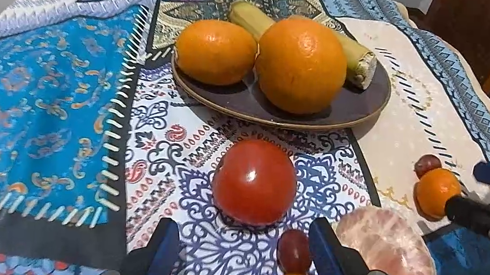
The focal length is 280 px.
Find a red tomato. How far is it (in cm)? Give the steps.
Position in the image: (255, 176)
Opposite edges: (237, 220), (275, 145)
Apparent span = √((275 − 237)² + (220 − 145)²) = 84 px
True span ≈ 4.5 cm
Depth = focal length × true span / apparent span = 280 × 4.5 / 84 = 15.0 cm
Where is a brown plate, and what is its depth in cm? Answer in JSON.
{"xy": [243, 99], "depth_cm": 20.7}
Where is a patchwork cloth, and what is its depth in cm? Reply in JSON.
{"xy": [54, 148], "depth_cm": 17.0}
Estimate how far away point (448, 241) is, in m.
0.158
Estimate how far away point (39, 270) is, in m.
0.118
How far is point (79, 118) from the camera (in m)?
0.190
